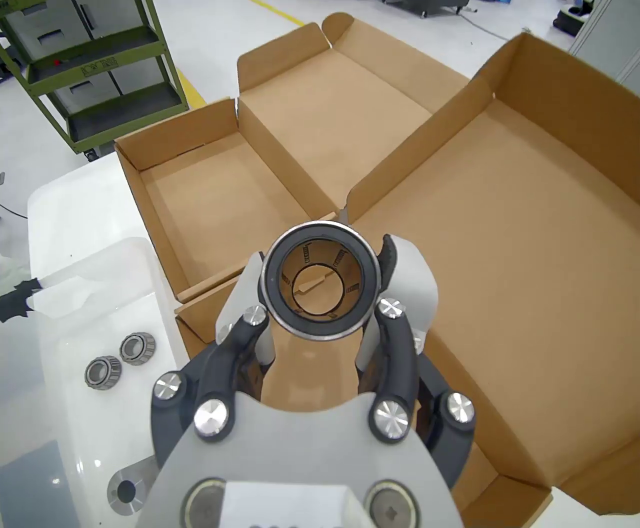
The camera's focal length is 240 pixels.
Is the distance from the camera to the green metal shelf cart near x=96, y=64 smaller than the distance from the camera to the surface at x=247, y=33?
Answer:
Yes
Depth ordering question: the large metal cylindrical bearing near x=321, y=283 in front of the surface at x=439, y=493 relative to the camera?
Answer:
No
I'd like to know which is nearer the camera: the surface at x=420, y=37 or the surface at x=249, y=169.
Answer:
The surface at x=249, y=169.
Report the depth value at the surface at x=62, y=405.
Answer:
Its depth is about 26.1 centimetres.
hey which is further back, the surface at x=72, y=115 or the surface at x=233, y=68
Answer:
The surface at x=233, y=68 is further away.
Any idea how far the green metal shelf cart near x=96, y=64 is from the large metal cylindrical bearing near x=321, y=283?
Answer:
Roughly 149.8 centimetres.
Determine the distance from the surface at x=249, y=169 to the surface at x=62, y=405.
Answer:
About 41.1 centimetres apart.
